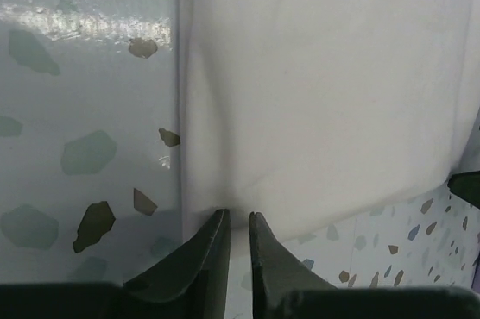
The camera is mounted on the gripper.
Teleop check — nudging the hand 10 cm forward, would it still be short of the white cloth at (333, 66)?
No.
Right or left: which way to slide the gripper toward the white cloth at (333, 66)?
Right.
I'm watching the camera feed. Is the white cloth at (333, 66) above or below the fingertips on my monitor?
Above.
